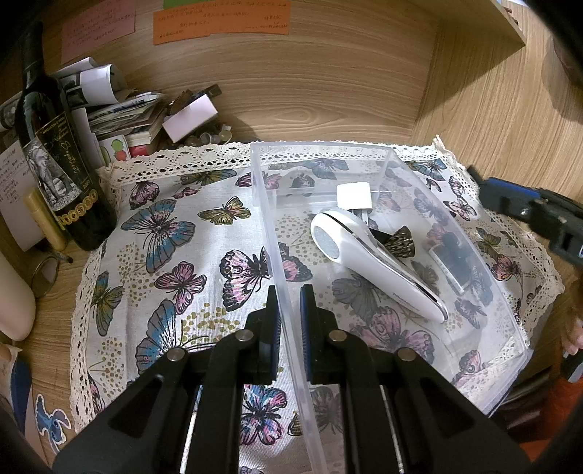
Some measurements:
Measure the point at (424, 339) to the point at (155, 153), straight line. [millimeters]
distance from the point at (424, 339) to the point at (155, 153) is roughly 354 mm

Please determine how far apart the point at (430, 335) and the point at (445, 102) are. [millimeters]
A straight line from the point at (430, 335) to the point at (445, 102) would be 440 mm long.

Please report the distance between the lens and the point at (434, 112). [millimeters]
From the lens, the point at (434, 112) is about 356 mm away.

